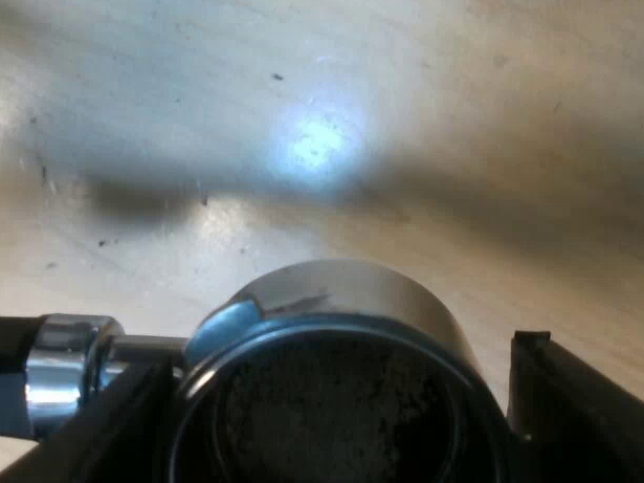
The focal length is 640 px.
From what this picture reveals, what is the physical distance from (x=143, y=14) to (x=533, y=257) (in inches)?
7.10

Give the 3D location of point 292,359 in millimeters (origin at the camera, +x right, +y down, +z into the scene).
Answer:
(-6, 23, 125)

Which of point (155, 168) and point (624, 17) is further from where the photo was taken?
point (155, 168)

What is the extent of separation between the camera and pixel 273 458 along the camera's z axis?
0.13 m

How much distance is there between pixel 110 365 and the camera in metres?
0.12

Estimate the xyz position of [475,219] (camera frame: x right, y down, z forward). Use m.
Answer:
(0.061, -0.009, 0.254)

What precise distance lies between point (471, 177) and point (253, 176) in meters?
0.09

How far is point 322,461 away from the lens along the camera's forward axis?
13.2 centimetres

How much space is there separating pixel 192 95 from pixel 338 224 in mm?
78

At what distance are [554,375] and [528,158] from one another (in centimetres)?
16.4

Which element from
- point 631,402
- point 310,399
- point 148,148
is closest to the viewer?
point 631,402

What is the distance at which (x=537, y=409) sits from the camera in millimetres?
104

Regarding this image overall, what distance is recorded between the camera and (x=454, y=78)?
0.798ft

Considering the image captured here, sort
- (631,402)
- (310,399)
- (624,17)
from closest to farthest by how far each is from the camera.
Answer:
(631,402) < (310,399) < (624,17)

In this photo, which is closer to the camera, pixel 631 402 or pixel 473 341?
pixel 631 402

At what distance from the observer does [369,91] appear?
0.25 metres

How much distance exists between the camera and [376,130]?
251mm

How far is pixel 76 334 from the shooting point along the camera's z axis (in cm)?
12.5

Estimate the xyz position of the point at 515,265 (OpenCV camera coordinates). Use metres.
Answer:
(0.078, 0.010, 0.256)

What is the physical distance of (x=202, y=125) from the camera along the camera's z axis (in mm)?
260

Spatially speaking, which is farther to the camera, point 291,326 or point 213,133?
point 213,133

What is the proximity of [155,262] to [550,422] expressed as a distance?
0.21 m

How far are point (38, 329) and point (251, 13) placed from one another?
16.3 cm
